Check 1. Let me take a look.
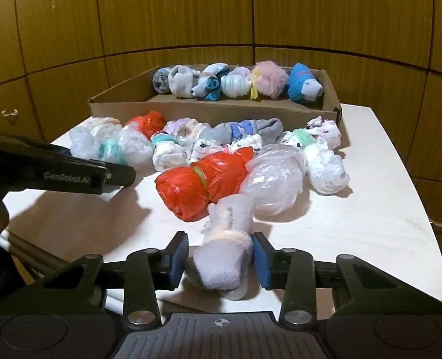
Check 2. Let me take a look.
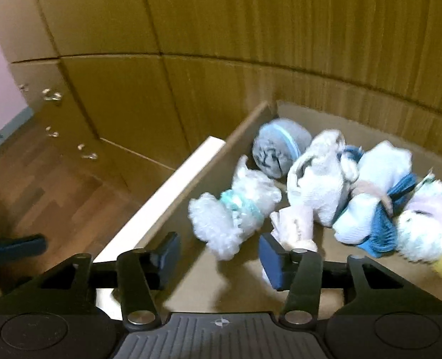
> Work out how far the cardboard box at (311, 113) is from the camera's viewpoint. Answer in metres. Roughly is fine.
0.24m.
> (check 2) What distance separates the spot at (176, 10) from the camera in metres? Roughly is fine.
0.23m.
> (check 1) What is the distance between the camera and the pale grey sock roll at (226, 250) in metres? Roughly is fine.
0.12m.
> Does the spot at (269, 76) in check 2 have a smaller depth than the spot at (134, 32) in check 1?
Yep.
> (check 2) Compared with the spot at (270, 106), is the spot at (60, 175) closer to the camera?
Nope.
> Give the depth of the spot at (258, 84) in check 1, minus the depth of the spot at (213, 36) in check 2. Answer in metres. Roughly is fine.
0.14m.
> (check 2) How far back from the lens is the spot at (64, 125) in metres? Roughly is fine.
0.67m.
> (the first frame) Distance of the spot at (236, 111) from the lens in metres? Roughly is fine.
0.26m.
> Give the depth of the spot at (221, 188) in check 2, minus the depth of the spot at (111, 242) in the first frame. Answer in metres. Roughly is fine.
0.03m.
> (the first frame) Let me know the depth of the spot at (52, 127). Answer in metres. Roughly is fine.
0.65m.
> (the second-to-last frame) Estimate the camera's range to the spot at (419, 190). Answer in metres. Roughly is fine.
0.49m.
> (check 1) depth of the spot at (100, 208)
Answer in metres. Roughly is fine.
0.21m.
